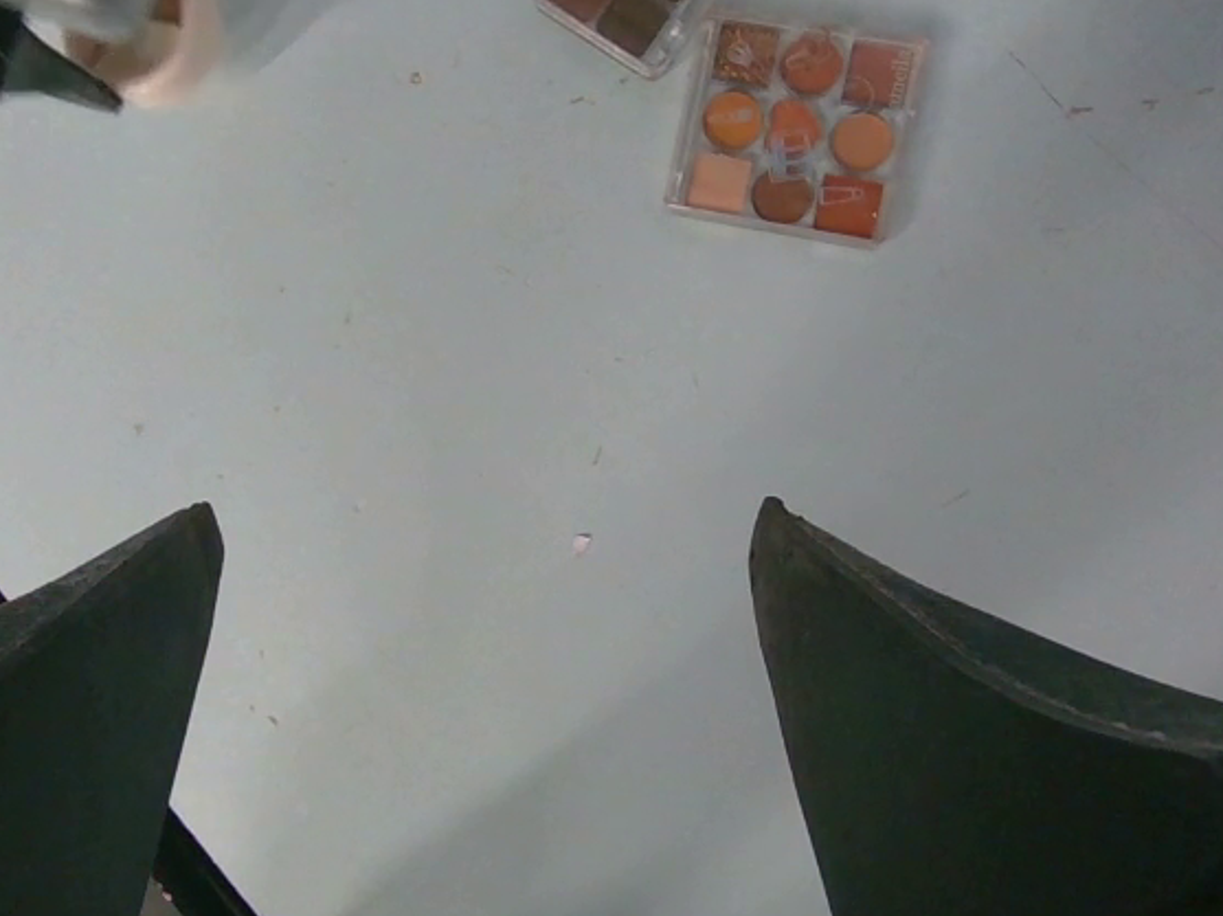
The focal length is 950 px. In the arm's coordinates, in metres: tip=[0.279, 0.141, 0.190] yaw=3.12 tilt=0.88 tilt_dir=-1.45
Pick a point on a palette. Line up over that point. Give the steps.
Palette: pixel (802, 86)
Going straight down, the gripper lands at: (571, 459)
Gap right in the image ≈ 0.075 m
Gap up in the image ≈ 0.121 m
Image right, in the arm's axes = (cos(yaw), sin(yaw)) = (cos(3.12), sin(3.12)) = (-1.000, 0.022)
Image up, in the arm's axes = (-sin(yaw), cos(yaw)) = (-0.022, -1.000)
Move = gap right · image right + gap up · image up = 0.075 · (-1.000, 0.022) + 0.121 · (-0.022, -1.000) = (-0.078, -0.119) m
Target = tip + move = (0.279, 0.141) + (-0.078, -0.119) = (0.201, 0.022) m
Length of the move = √((-0.078)² + (-0.119)²) = 0.142 m
Lined up before the move (within 0.02 m)? 0.142 ≥ 0.02, so no
